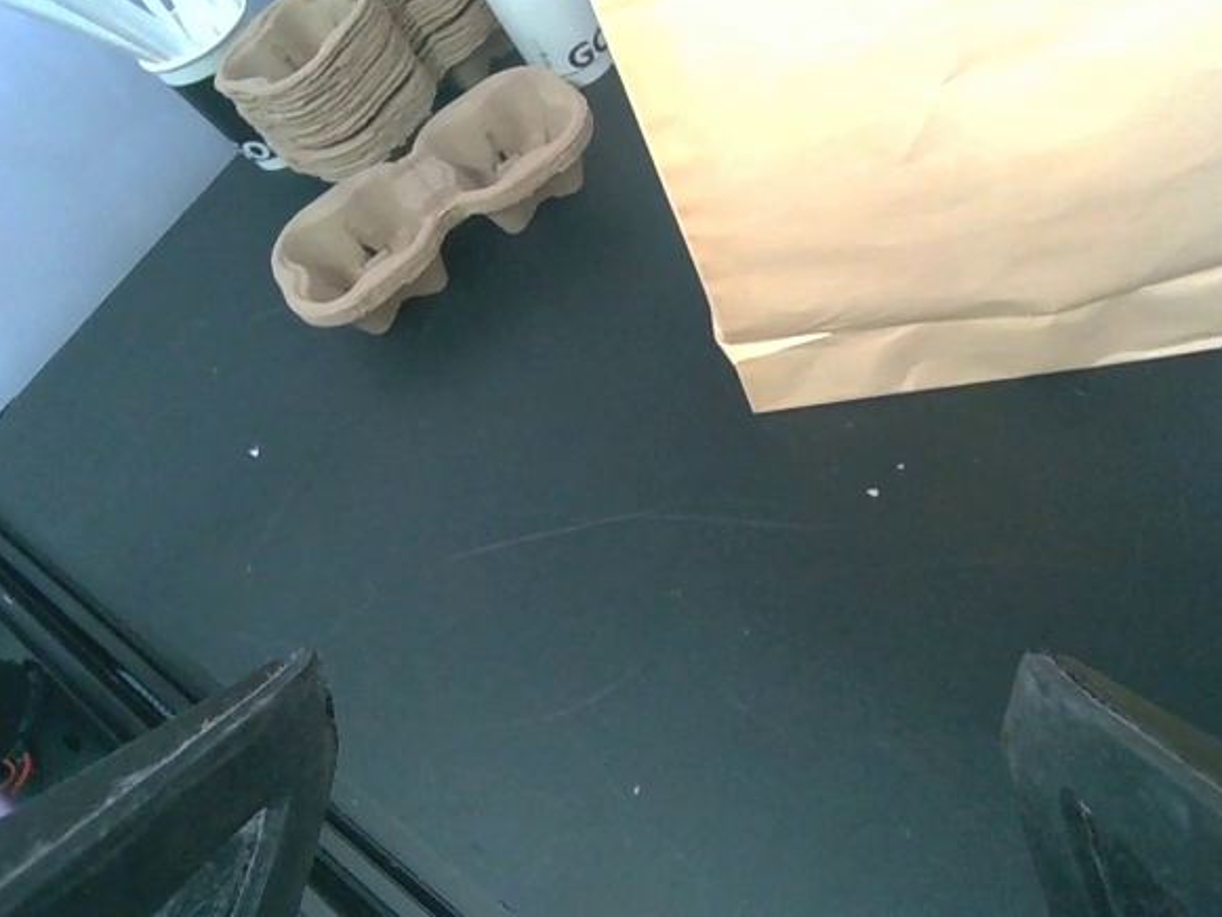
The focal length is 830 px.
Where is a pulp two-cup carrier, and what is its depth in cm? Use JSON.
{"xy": [434, 202], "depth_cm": 49.1}
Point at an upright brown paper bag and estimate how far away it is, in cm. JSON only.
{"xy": [928, 118], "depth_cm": 24.8}
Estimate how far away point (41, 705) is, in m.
0.429
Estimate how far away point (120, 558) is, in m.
0.491
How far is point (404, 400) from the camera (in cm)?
48.4
